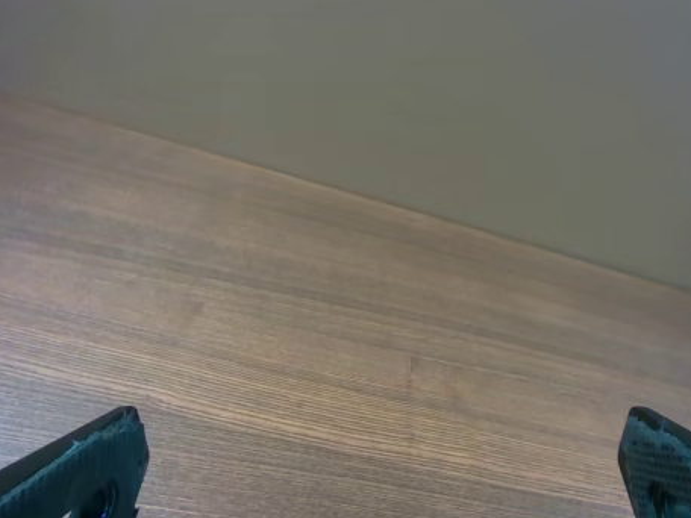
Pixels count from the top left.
(1) Please report the distance between the lens and point (673, 12). Answer in inches.
Solution: 18.8 in.
(2) how far is it point (347, 250) to point (356, 280)
Answer in inches.
Solution: 2.0 in.
(3) Let me know whether point (356, 280) is farther from the camera than 40 in.
Solution: Nope.
(4) distance from camera to point (347, 250) in inches?
Solution: 19.5 in.
(5) How do point (59, 341) and point (390, 218) compare, which is closer to the camera?
Solution: Point (59, 341).
(6) From this vantage point, how far off is point (71, 176) in inches?
Solution: 18.7 in.
(7) For the log: distance between point (59, 341) and point (71, 176) in inches?
Solution: 8.8 in.
